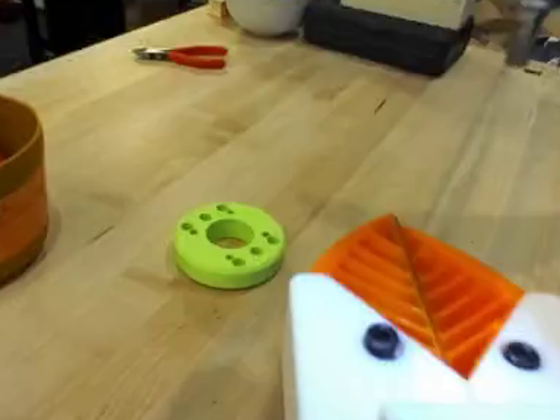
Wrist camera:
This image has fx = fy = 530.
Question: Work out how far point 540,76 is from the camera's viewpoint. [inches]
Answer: 33

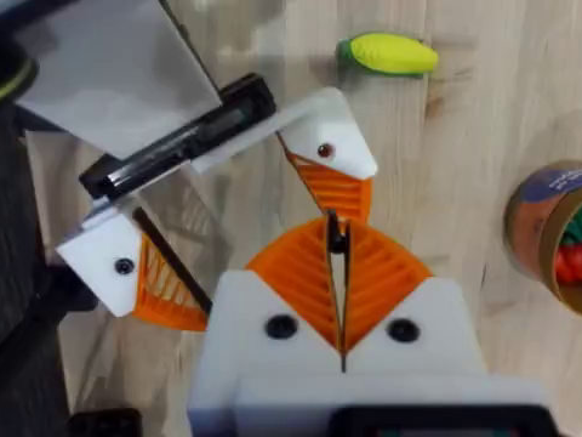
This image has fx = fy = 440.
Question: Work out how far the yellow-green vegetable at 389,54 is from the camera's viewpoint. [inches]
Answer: 15

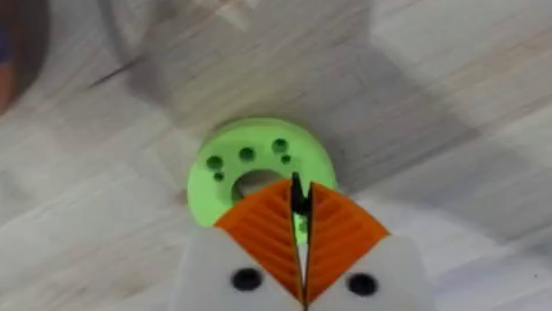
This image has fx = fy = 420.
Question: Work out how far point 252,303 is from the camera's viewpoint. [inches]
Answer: 4

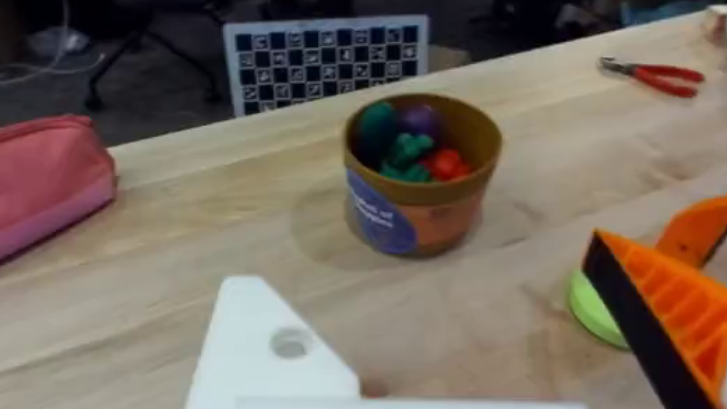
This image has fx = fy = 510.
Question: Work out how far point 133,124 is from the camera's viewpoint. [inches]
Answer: 92

